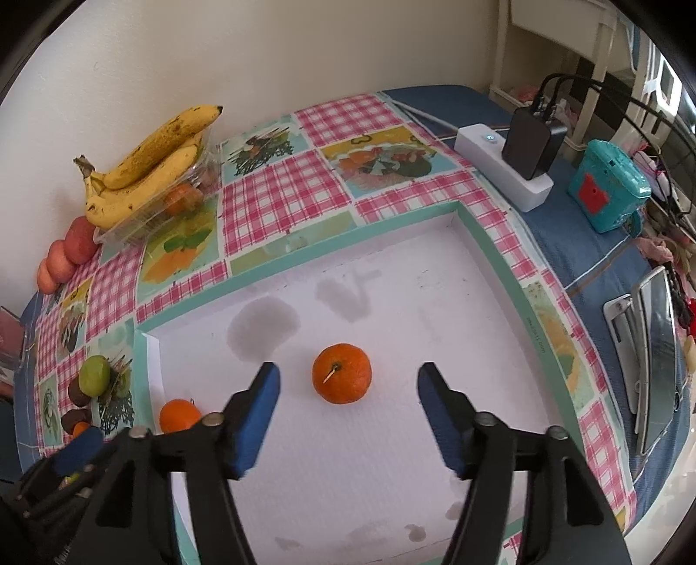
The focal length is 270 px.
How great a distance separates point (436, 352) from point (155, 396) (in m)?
0.21

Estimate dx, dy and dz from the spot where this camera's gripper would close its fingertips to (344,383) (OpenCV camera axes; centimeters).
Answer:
(-0.2, 0.7, 0.4)

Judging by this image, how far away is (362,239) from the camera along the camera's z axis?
17.7 cm

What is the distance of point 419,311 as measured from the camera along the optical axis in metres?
0.17

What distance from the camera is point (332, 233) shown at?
0.20m

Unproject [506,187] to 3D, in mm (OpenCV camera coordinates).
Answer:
(148, -103, 201)

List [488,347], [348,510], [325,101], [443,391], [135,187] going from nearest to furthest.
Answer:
[443,391] < [348,510] < [488,347] < [135,187] < [325,101]

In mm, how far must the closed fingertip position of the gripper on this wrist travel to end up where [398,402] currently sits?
44

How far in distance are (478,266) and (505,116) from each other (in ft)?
0.97

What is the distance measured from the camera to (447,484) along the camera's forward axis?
12.4 centimetres

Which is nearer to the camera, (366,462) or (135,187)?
(366,462)

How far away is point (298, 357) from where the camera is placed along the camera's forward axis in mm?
168

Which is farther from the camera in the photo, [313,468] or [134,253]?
[134,253]

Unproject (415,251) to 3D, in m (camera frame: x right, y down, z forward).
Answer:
(0.050, -0.034, 0.186)

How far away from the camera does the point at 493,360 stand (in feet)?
0.49

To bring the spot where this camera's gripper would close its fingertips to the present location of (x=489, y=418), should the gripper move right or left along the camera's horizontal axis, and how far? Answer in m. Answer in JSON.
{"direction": "right", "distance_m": 0.044}

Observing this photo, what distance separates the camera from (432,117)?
256 mm

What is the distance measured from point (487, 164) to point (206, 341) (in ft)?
0.95

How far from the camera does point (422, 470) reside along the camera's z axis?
0.13m

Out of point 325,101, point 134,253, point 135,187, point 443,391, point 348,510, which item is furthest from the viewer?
point 325,101

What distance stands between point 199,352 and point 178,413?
5.4cm

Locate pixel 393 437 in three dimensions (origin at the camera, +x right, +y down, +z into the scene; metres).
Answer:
(0.027, 0.082, 0.141)

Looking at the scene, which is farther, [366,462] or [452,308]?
[452,308]

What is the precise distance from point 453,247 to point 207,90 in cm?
35.7

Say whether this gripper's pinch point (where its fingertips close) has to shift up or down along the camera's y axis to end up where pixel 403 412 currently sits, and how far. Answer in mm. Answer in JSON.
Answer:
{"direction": "down", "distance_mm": 31}

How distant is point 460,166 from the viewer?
0.21 metres

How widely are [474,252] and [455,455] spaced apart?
14.8 centimetres
